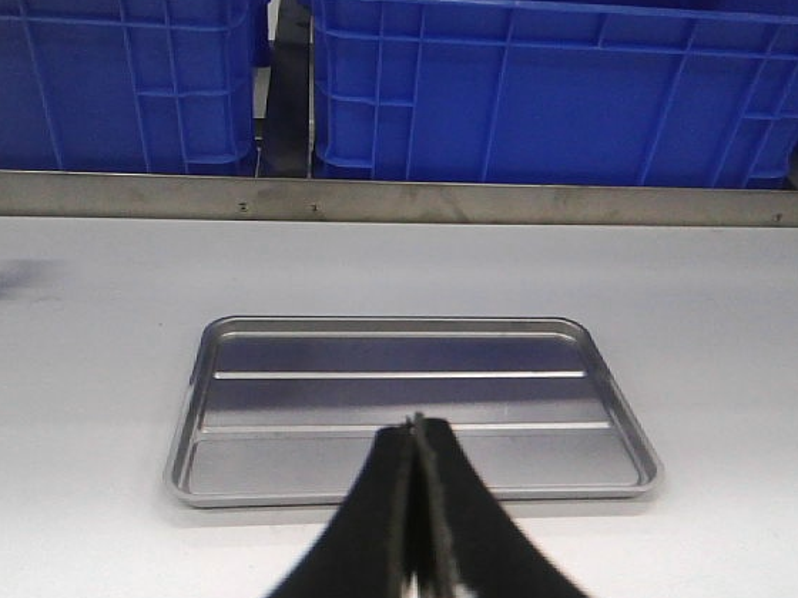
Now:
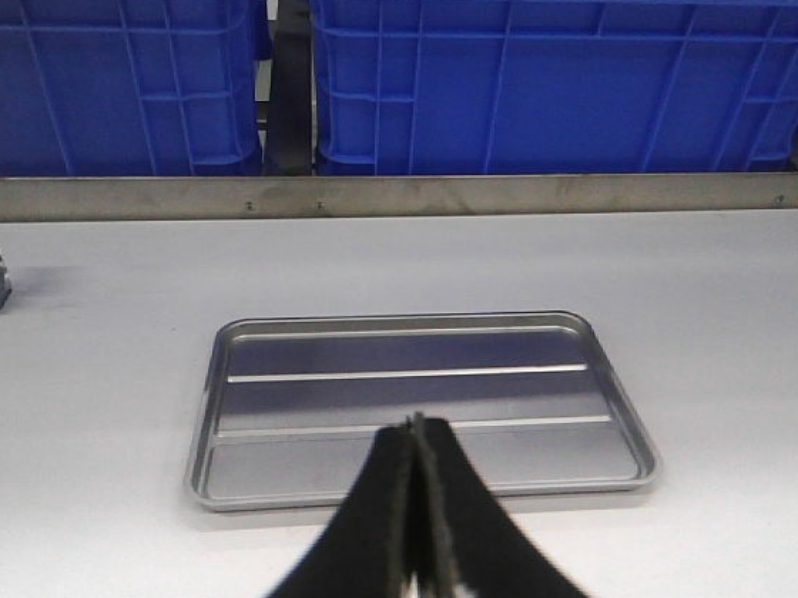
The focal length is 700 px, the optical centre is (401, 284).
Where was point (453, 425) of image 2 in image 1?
[452, 426]
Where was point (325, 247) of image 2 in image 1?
[319, 250]
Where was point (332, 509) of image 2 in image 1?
[323, 507]
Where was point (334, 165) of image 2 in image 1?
[330, 168]
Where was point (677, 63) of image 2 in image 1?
[678, 76]
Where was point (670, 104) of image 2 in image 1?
[670, 118]
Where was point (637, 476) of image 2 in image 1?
[638, 483]
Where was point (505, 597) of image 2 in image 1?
on the gripper
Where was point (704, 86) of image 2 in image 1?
[704, 100]
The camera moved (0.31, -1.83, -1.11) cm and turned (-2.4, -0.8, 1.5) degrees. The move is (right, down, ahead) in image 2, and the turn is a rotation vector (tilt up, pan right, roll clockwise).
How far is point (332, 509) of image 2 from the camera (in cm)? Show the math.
Same point in image 1: (323, 507)
Lens distortion: small
Corrected for the turn = (323, 507) rotated by (2.4, 0.8, -1.5) degrees = (339, 477)
Disparity in y = 477 - 509 = -32 px
Pixels from centre = 477 - 284 = 193 px
Depth = (focal length * move down - pixels from centre * move ahead) / disparity = (700 * (-1.83) - 193 * (-1.11)) / (-32) = (-1281 - (-214.23)) / (-32) = -1066.77 / (-32) = 33.3 cm
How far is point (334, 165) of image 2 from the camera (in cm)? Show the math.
Same point in image 1: (330, 168)
Lens distortion: small
Corrected for the turn = (330, 168) rotated by (2.4, 0.8, -1.5) degrees = (336, 140)
Disparity in y = 140 - 165 = -25 px
Pixels from centre = 140 - 284 = -144 px
Depth = (focal length * move down - pixels from centre * move ahead) / disparity = (700 * (-1.83) - (-144) * (-1.11)) / (-25) = (-1281 - 159.84) / (-25) = -1440.84 / (-25) = 57.6 cm
